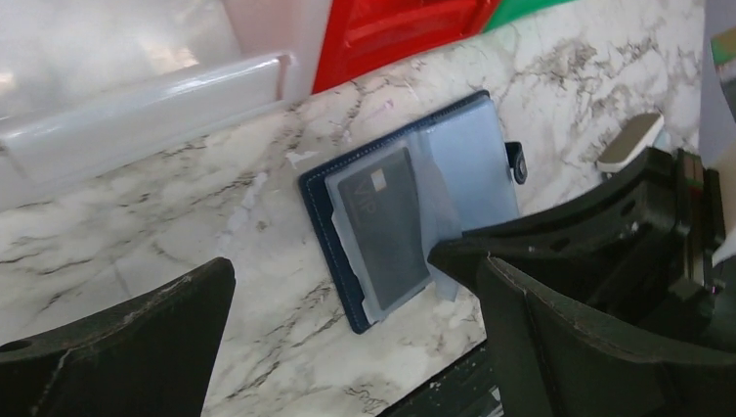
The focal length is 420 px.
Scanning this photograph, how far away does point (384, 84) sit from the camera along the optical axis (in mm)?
248

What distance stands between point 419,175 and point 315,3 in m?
0.136

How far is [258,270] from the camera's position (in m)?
0.215

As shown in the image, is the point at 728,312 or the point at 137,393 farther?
the point at 728,312

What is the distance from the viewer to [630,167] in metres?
0.181

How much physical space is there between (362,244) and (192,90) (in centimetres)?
12.7

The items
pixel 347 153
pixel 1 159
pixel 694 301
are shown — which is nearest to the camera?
pixel 1 159

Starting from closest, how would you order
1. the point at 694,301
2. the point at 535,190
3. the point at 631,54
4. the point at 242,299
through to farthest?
the point at 694,301 < the point at 242,299 < the point at 535,190 < the point at 631,54

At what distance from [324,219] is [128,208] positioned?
9.1cm

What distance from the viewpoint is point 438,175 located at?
267mm

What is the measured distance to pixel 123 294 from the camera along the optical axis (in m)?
0.179

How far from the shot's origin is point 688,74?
0.530m

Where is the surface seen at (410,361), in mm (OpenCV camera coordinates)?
(29, 105, 288)

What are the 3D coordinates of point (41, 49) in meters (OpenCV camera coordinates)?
(-0.117, -0.057, 0.154)

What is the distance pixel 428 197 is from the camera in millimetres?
263

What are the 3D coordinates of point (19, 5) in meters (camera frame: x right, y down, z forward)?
(-0.121, -0.070, 0.149)

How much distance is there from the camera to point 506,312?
4.61 inches

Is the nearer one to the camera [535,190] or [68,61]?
[68,61]

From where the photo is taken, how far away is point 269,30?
6.54 inches

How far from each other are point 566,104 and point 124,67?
33.7 centimetres

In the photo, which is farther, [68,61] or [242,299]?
[242,299]

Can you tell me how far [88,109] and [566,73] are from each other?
1.171 feet

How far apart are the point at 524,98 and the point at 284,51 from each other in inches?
9.06
